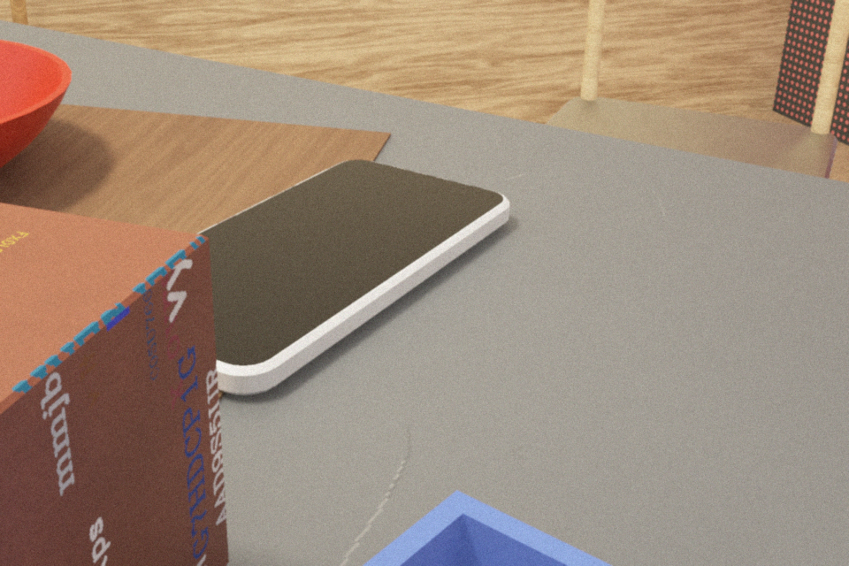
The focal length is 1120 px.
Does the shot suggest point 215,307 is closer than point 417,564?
No

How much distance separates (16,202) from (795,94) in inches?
126.89

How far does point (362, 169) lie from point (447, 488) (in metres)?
0.173

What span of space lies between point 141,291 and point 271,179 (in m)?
0.240

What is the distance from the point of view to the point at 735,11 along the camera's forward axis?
10.522 feet

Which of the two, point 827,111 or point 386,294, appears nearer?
point 386,294

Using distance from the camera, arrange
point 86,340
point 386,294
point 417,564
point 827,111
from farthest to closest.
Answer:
point 827,111
point 386,294
point 417,564
point 86,340

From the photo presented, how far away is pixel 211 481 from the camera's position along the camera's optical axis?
0.206 meters

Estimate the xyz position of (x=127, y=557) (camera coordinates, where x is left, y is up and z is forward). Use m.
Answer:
(0.047, -0.044, 0.179)

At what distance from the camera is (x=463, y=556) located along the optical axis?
0.195m

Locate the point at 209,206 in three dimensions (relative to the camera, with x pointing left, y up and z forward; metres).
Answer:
(0.073, 0.026, 0.382)

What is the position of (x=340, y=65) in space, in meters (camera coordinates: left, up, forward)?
(0.212, 0.547, 2.809)

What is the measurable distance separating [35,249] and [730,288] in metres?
0.223

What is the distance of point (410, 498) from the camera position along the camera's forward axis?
243mm

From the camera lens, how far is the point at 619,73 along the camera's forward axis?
3.144m

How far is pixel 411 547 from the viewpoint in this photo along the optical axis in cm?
18.3

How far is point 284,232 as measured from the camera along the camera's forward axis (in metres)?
0.345

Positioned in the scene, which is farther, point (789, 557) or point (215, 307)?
point (215, 307)

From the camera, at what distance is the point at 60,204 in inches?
14.95

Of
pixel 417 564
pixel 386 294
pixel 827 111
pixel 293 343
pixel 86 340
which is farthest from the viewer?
pixel 827 111

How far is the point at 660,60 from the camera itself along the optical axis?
10.427 ft

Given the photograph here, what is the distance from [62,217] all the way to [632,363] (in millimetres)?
162
